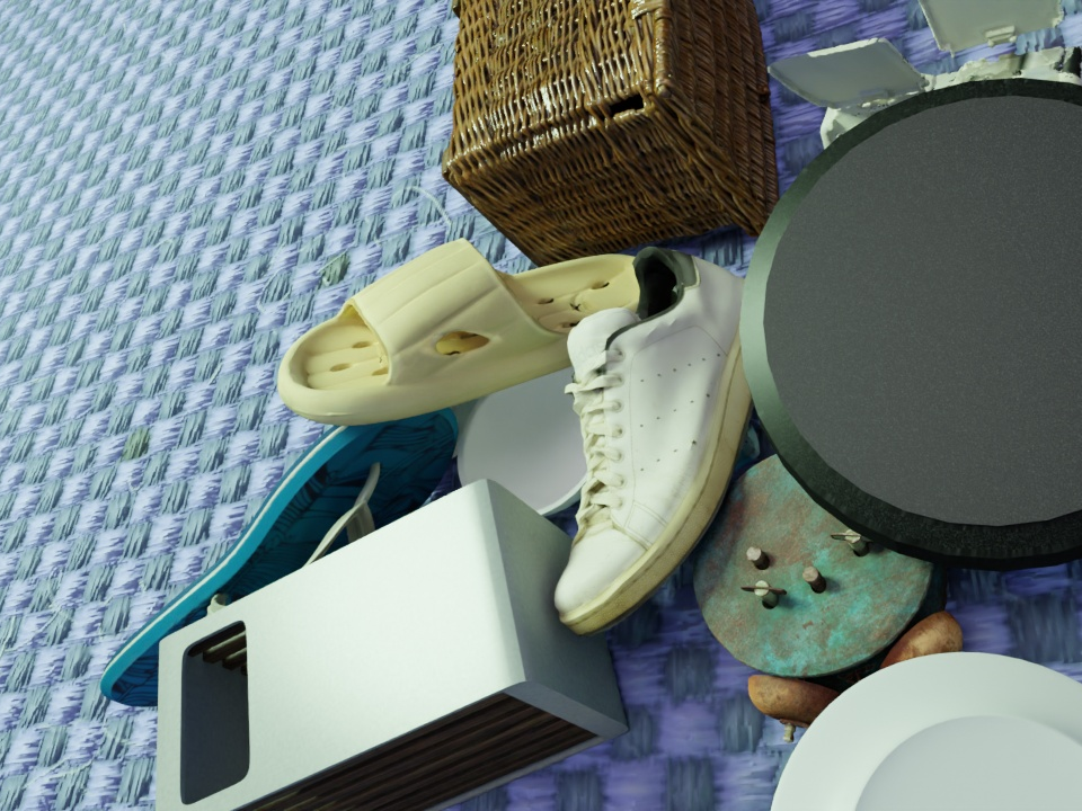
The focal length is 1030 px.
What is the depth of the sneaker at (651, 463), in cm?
56.8
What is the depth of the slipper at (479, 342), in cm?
62.8
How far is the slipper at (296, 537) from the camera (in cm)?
65.4
